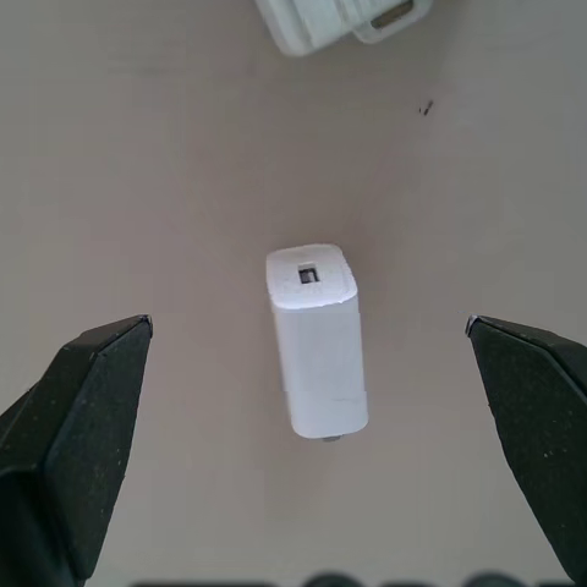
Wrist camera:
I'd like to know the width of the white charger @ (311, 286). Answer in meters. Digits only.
0.02
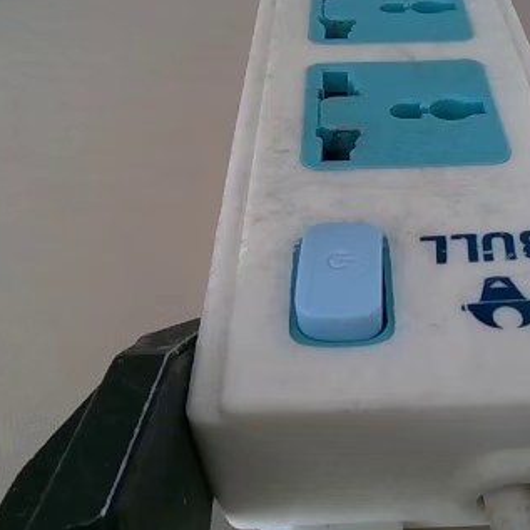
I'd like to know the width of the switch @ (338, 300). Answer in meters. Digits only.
0.01
